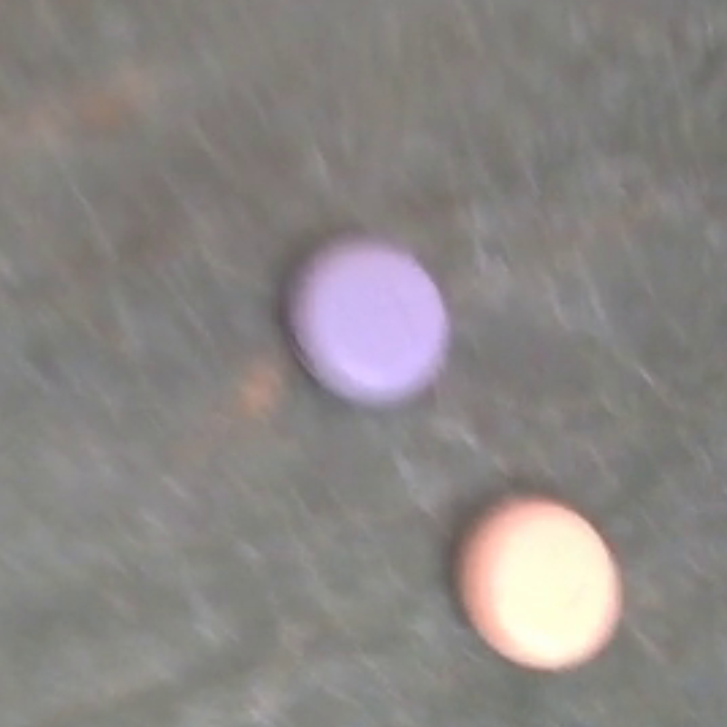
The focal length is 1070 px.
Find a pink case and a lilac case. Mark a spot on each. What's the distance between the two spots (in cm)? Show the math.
Pink case: at (538, 584), depth: about 31.4 cm
Lilac case: at (367, 318), depth: about 31.6 cm
Difference in the image plane: about 9.3 cm
Depth difference = 31.6 - 31.4 = 0.2 cm
Total distance = sqrt(difference in the image plane^2 + depth difference^2) = sqrt(9.3^2 + 0.2^2) = 9.3 cm
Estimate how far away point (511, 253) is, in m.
0.362
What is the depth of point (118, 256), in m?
0.318
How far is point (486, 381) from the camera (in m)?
0.346
